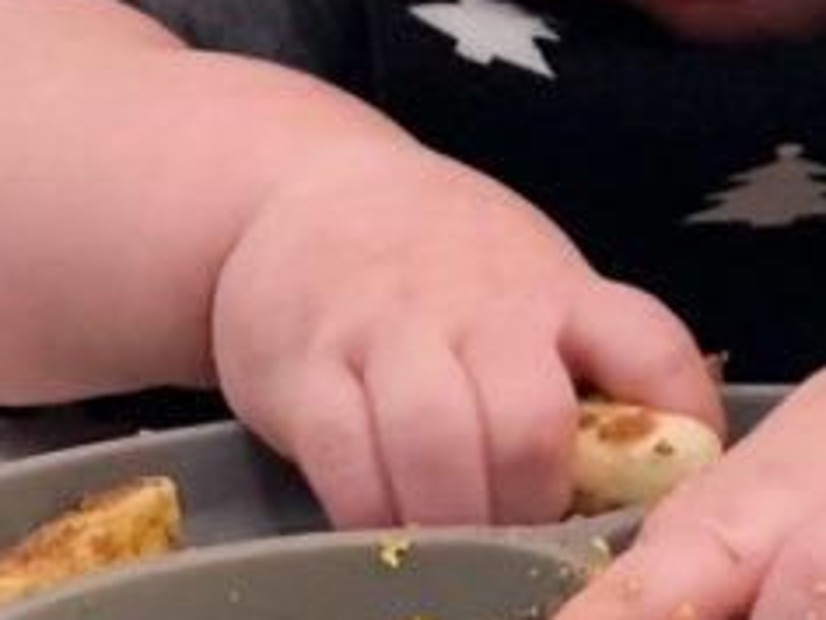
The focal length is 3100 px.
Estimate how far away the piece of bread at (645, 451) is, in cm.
56.7
